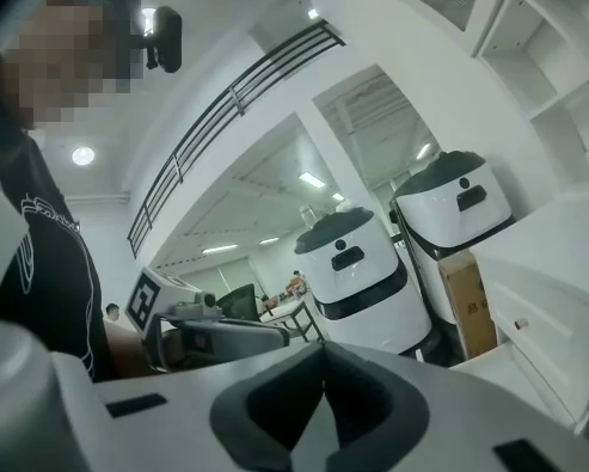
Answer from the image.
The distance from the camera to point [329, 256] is 87.1 centimeters.
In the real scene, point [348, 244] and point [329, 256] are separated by 11.1 centimeters, point to point.
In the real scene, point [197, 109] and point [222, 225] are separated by 242.6 centimeters, point to point.
